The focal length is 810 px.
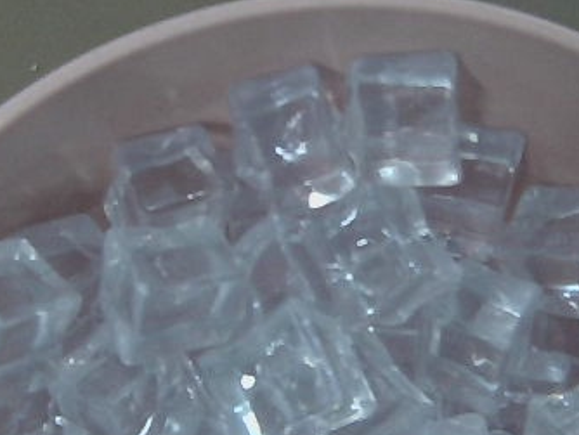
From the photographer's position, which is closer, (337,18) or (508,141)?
(337,18)

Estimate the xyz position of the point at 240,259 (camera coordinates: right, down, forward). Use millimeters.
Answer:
(-10, 9, 168)

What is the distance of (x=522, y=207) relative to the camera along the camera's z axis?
7.06 inches

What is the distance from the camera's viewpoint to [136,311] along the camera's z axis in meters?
0.164

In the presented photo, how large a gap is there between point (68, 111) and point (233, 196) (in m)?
0.039

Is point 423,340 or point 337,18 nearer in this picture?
point 337,18

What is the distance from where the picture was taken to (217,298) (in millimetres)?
167

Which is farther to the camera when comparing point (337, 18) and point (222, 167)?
point (222, 167)

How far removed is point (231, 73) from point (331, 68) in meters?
0.021

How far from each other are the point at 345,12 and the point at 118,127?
0.157 ft

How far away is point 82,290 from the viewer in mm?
163

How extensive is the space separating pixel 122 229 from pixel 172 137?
2.2 cm

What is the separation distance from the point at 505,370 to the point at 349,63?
0.072m

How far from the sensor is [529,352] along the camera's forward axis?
0.556 ft

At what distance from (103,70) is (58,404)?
0.226 ft

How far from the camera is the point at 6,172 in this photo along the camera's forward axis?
0.476ft

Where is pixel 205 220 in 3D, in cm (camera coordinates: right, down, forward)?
(-1.7, 0.1, 16.8)

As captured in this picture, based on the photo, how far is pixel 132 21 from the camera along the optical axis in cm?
24.2

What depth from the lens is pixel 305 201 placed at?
0.168 m

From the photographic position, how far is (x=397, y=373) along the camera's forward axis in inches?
6.51

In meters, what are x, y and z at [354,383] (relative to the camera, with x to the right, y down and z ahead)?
(0.013, 0.033, 0.161)
